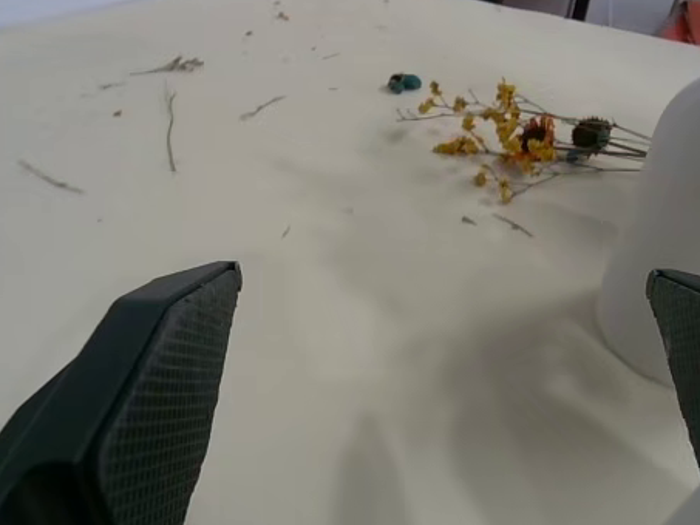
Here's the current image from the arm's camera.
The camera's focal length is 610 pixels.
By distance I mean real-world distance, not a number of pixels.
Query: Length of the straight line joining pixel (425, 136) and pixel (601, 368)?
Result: They're about 8.8 in apart.
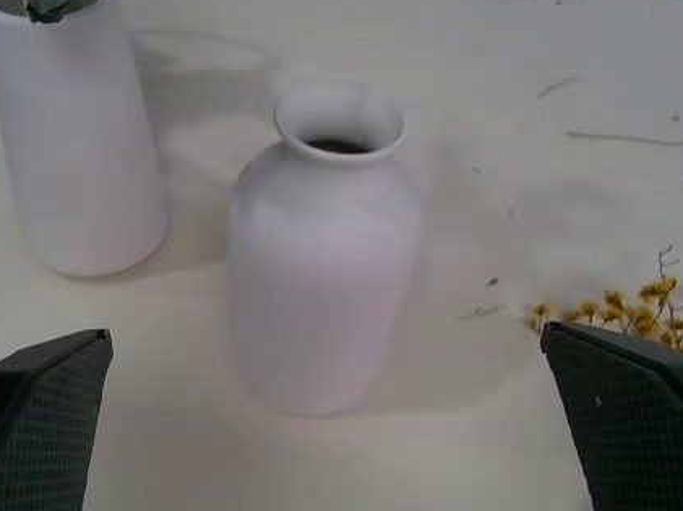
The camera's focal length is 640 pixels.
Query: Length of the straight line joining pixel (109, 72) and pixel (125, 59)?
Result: They're about 0.5 in apart.
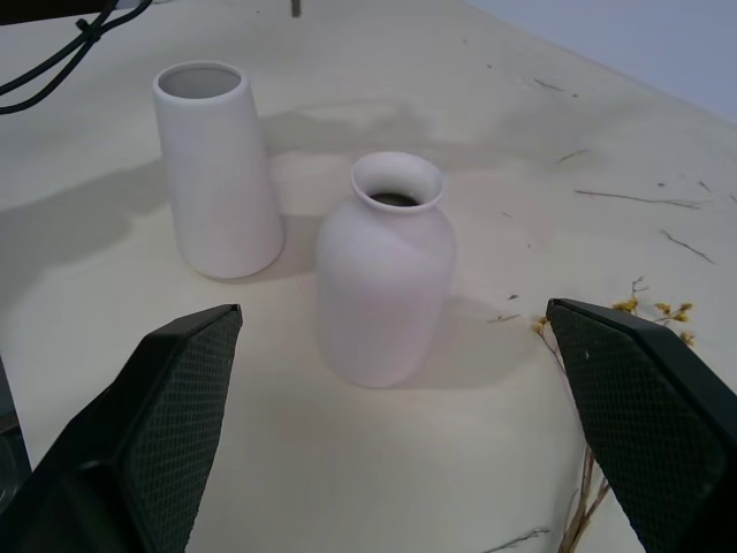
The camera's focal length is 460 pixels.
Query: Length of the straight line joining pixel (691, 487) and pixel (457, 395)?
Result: They're about 9.5 in apart.
